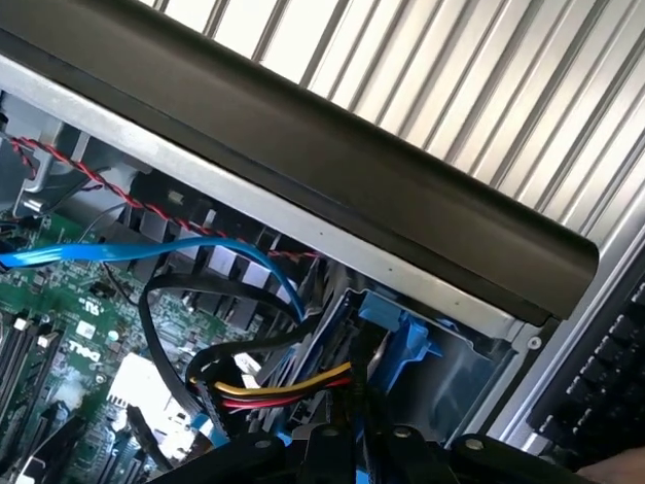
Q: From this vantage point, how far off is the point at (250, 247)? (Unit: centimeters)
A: 19.7 centimeters
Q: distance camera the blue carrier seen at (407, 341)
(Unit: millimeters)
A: 187 millimeters
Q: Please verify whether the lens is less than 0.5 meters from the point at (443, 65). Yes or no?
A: Yes
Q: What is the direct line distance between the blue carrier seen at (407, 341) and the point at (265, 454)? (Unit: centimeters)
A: 10.8 centimeters
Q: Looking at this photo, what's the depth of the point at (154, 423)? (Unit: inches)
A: 12.9 inches
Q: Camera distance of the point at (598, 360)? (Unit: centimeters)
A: 29.9 centimeters
